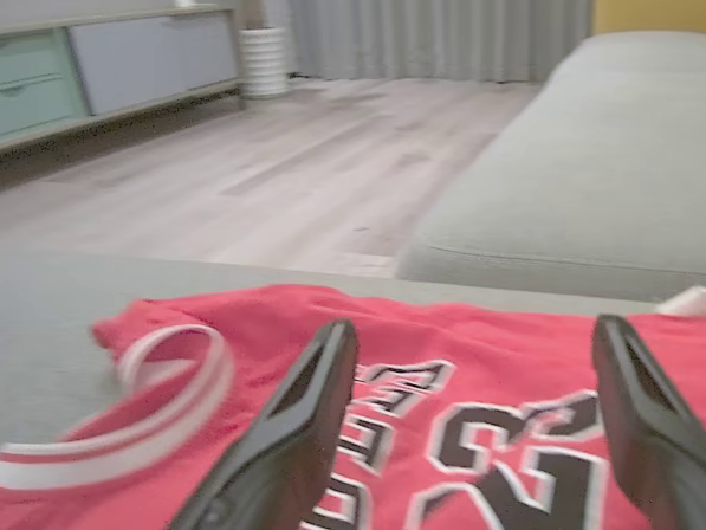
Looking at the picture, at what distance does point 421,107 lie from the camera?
2907mm

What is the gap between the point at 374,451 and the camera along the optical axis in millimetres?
247

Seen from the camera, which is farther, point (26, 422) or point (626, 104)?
point (626, 104)

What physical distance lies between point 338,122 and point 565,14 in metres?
1.563

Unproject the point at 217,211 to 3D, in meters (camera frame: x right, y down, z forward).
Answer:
(-0.380, -0.152, 1.783)

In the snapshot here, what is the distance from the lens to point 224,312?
0.333 metres

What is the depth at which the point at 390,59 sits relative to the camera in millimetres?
3782

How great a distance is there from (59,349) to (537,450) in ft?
1.024

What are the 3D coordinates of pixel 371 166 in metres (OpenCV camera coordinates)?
(0.070, -0.340, 2.051)

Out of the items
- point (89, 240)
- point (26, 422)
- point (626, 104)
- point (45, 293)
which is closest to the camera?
point (26, 422)

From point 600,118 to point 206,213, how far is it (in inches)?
47.19

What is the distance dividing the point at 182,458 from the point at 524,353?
6.55 inches

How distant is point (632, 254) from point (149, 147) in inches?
92.73

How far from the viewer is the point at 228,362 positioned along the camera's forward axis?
0.963 ft

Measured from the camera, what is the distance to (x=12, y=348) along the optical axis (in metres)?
0.411

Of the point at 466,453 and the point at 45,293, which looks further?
the point at 45,293

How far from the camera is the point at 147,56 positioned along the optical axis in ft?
8.425

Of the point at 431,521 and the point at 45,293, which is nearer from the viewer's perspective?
the point at 431,521

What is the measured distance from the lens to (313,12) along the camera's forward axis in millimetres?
3874

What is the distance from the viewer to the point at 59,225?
1.807 meters

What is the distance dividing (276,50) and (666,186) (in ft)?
9.952

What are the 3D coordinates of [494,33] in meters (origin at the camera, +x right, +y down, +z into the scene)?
(0.843, -1.383, 3.434)

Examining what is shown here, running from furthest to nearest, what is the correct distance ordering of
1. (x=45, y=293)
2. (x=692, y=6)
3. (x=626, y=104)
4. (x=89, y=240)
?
(x=692, y=6)
(x=89, y=240)
(x=626, y=104)
(x=45, y=293)
